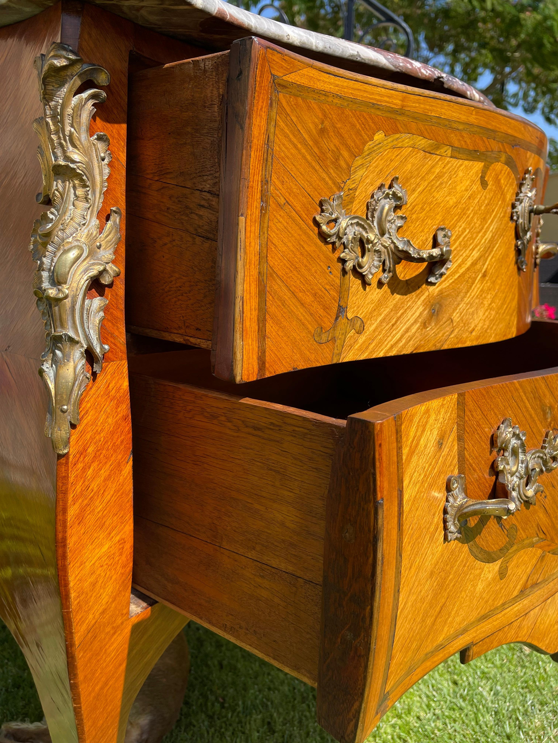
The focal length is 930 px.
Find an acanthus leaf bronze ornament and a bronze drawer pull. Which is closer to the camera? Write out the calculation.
Acanthus leaf bronze ornament: at (71, 233), depth ≈ 60.0 cm
Bronze drawer pull: at (379, 235), depth ≈ 66.8 cm
Compare the depths: 60.0 < 66.8
Closer: acanthus leaf bronze ornament
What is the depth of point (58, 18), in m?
0.60
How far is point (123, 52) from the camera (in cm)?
62.3
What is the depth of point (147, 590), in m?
0.72
